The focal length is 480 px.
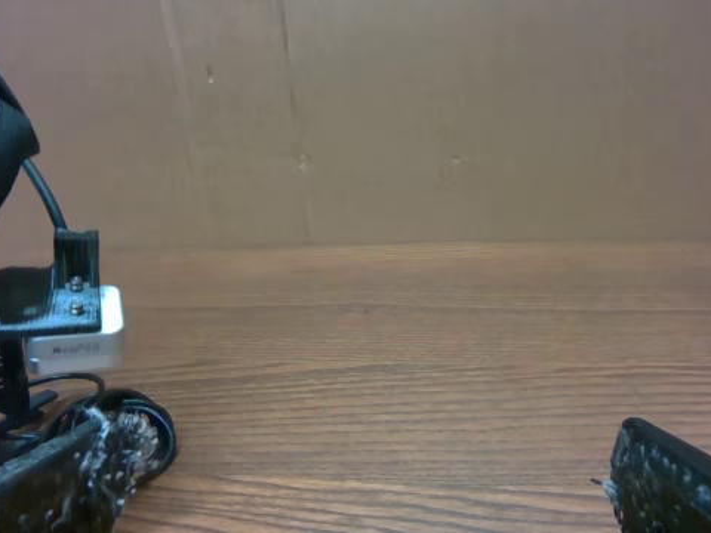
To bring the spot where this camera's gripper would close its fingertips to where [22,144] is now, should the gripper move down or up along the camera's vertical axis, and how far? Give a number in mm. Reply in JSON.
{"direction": "up", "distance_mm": 87}

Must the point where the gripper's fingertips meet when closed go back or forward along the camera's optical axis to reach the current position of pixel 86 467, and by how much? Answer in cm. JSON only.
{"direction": "back", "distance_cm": 1.7}

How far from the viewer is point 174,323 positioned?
19.89 inches

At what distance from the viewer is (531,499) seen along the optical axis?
11.06 inches

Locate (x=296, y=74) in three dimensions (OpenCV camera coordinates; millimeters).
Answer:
(-68, -226, 567)

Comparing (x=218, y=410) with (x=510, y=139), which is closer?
(x=218, y=410)

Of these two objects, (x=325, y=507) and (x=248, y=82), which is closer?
(x=325, y=507)

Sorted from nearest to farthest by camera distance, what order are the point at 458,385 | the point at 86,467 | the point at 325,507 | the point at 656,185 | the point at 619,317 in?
the point at 86,467 → the point at 325,507 → the point at 458,385 → the point at 619,317 → the point at 656,185

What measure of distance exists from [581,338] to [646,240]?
0.253 m

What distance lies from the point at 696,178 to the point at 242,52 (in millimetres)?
560

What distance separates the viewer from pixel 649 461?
8.0 cm

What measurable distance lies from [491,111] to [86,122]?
509 millimetres

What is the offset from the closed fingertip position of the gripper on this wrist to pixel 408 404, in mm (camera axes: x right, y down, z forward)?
(36, 71, 269)

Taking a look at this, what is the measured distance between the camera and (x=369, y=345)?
0.437 meters

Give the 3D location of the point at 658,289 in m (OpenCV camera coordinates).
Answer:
(0.313, 0.024, 0.478)

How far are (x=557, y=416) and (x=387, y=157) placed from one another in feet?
1.216

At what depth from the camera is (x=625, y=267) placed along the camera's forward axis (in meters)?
0.527

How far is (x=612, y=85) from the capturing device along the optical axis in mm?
520

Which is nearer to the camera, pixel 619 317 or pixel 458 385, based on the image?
pixel 458 385

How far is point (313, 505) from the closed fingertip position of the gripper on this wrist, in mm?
229

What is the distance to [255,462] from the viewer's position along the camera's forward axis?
329 millimetres

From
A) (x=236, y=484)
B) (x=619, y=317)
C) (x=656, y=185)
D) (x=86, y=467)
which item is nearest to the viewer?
(x=86, y=467)

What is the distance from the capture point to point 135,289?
1.923 feet

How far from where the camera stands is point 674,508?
0.074m

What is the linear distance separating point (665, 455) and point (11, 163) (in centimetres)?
25.0

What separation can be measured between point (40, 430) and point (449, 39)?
0.529 metres

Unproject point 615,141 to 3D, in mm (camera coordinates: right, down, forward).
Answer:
(306, -147, 546)
